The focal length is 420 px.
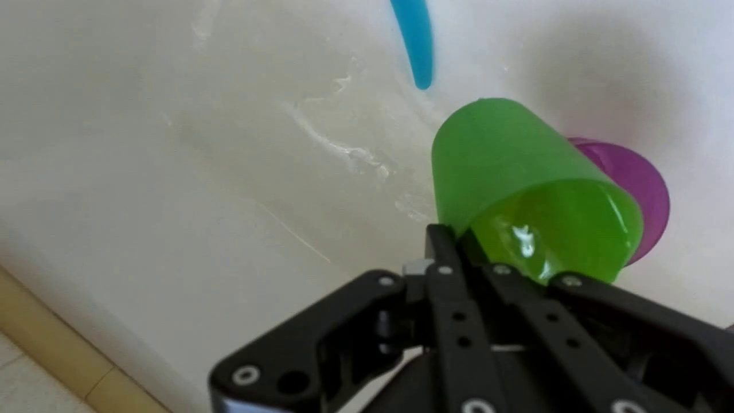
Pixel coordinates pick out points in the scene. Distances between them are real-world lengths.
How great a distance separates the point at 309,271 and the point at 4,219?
224mm

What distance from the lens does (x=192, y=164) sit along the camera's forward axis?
1.282 ft

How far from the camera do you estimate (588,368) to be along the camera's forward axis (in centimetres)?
7.9

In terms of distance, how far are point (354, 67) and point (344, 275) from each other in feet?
0.60

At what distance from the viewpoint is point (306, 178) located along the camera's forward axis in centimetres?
37.1

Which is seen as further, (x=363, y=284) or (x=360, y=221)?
(x=360, y=221)

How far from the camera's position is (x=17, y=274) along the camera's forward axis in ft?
0.96

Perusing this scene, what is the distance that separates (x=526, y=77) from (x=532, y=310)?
23.6 cm

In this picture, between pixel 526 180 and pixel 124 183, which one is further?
pixel 124 183

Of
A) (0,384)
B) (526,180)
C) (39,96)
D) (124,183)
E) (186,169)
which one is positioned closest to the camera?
(526,180)

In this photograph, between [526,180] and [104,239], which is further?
[104,239]

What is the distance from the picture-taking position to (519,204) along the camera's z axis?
0.21 metres

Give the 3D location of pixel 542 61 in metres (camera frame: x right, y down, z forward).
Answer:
(0.117, -0.100, 0.287)

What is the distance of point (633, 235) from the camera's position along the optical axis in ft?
0.54

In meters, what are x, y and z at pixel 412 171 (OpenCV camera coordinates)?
(0.034, -0.030, 0.341)

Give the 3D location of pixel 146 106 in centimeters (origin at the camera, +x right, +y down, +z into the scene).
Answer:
(-19.9, -9.1, 37.5)

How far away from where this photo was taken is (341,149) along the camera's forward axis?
353 millimetres

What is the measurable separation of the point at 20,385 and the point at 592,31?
0.43m

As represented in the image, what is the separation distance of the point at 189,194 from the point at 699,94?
0.39 m

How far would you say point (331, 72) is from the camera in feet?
1.10

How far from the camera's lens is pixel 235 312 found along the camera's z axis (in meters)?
0.34

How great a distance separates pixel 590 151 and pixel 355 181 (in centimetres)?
18.7

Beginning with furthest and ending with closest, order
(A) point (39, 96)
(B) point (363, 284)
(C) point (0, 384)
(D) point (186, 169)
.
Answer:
(D) point (186, 169) → (A) point (39, 96) → (C) point (0, 384) → (B) point (363, 284)
